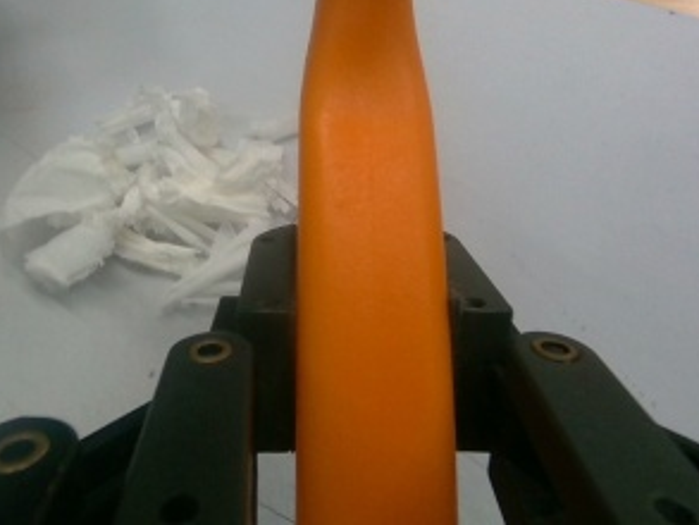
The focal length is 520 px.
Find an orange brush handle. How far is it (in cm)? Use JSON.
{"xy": [378, 442], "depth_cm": 7.1}
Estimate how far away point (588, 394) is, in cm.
6.3
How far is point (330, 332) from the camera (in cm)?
7.7
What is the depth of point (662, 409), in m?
0.187
